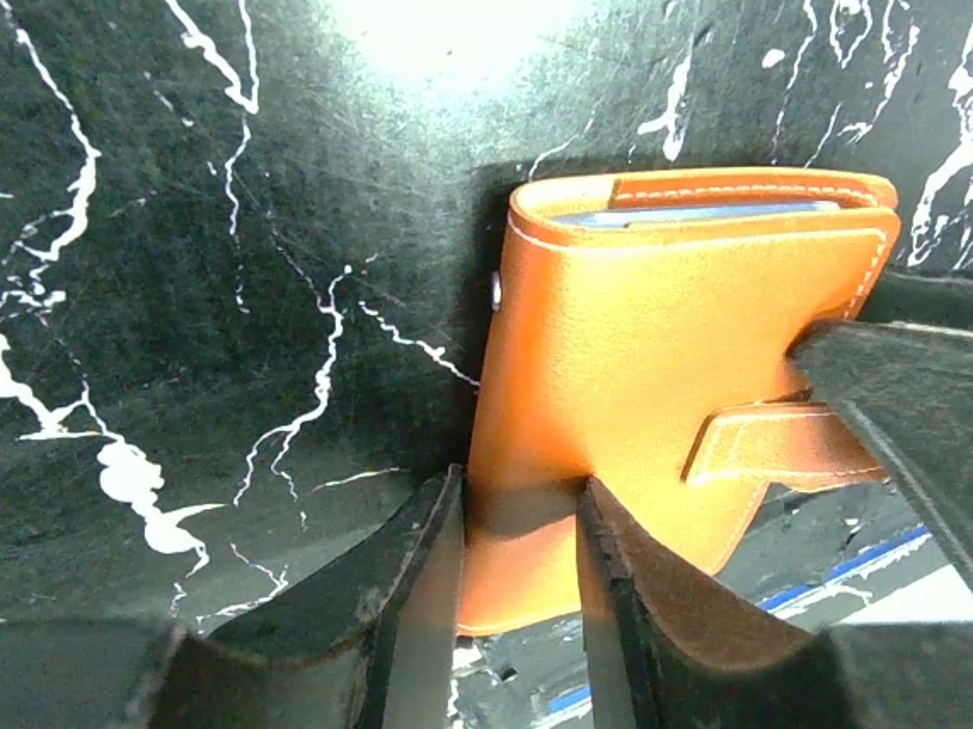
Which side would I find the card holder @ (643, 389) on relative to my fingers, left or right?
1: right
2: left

1

